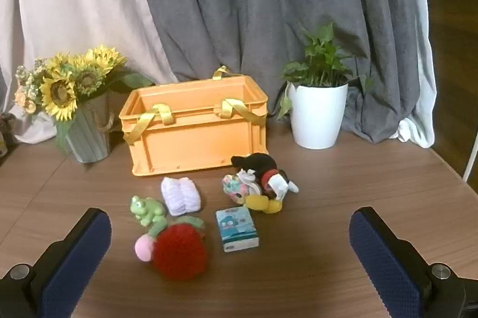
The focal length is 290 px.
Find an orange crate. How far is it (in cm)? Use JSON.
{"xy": [197, 130], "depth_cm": 56.5}
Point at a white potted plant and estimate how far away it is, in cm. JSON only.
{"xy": [320, 101], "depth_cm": 58.3}
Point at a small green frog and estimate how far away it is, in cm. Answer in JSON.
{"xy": [145, 210], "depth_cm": 45.1}
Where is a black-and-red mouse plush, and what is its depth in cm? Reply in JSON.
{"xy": [268, 177], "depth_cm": 47.2}
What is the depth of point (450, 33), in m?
0.468
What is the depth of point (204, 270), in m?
0.371
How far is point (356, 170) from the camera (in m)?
0.556
